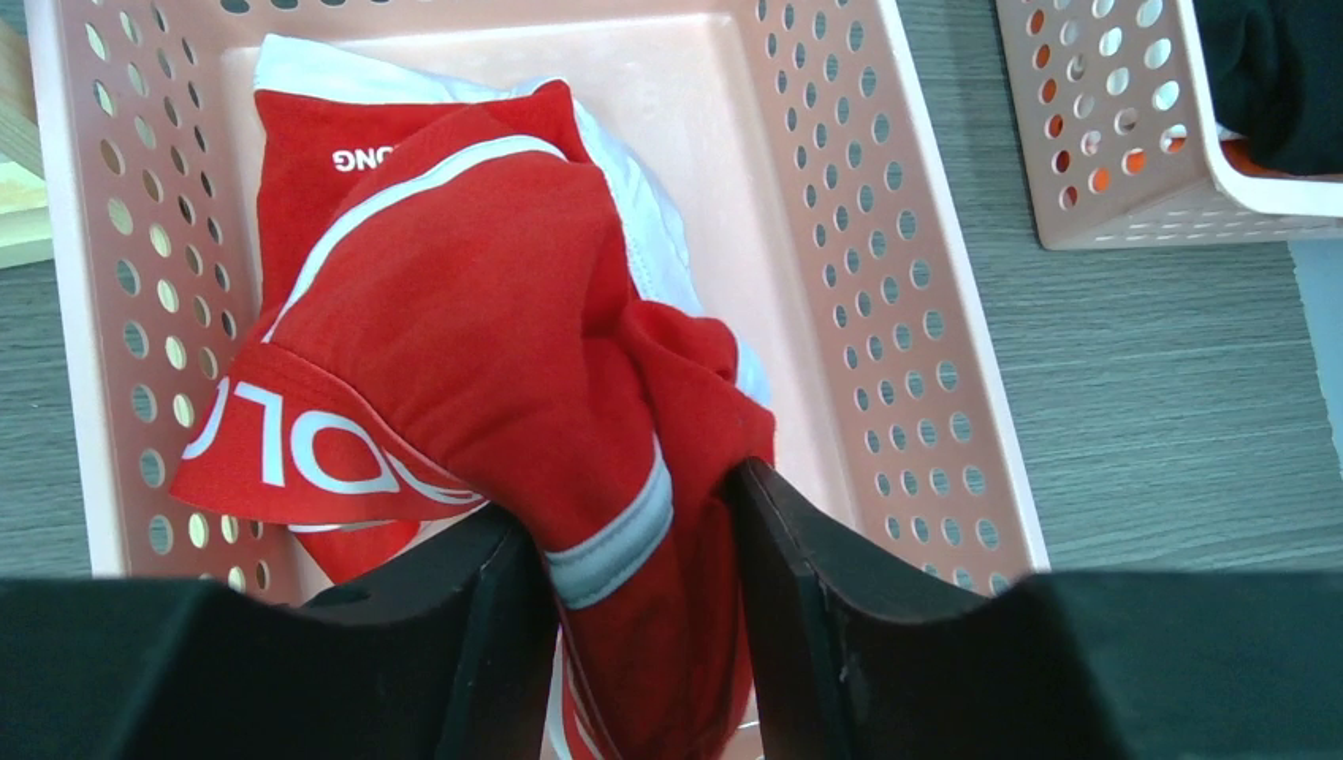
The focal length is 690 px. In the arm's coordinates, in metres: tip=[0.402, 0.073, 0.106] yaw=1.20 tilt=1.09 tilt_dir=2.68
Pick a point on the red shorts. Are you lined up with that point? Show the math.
Red shorts: at (475, 334)
Going straight down, the gripper lands at: (649, 471)
Gap right in the picture ≈ -0.035 m
Gap up in the picture ≈ 0.018 m
Picture right, in the arm's axes = (cos(yaw), sin(yaw)) = (cos(1.20), sin(1.20)) = (0.362, 0.932)
Picture up, in the arm's axes = (-sin(yaw), cos(yaw)) = (-0.932, 0.362)
Move = gap right × picture right + gap up × picture up = -0.035 × (0.362, 0.932) + 0.018 × (-0.932, 0.362) = (-0.029, -0.026) m
Target = tip + move = (0.402, 0.073) + (-0.029, -0.026) = (0.373, 0.047) m
Length of the move = √((-0.029)² + (-0.026)²) = 0.039 m
Lined up (within 0.02 m)? 0.039 ≥ 0.02, so no
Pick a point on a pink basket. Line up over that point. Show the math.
Pink basket: at (936, 364)
Going straight down, the gripper lands at: (649, 471)
Gap right in the picture ≈ 0.086 m
Gap up in the picture ≈ 0.033 m
Picture right, in the arm's axes = (cos(yaw), sin(yaw)) = (cos(1.20), sin(1.20)) = (0.362, 0.932)
Picture up, in the arm's axes = (-sin(yaw), cos(yaw)) = (-0.932, 0.362)
Move = gap right × picture right + gap up × picture up = 0.086 × (0.362, 0.932) + 0.033 × (-0.932, 0.362) = (0.000, 0.092) m
Target = tip + move = (0.402, 0.073) + (0.000, 0.092) = (0.402, 0.165) m
Length of the move = √(0.000² + 0.092²) = 0.092 m
Lined up before the move (within 0.02 m)? 0.092 ≥ 0.02, so no
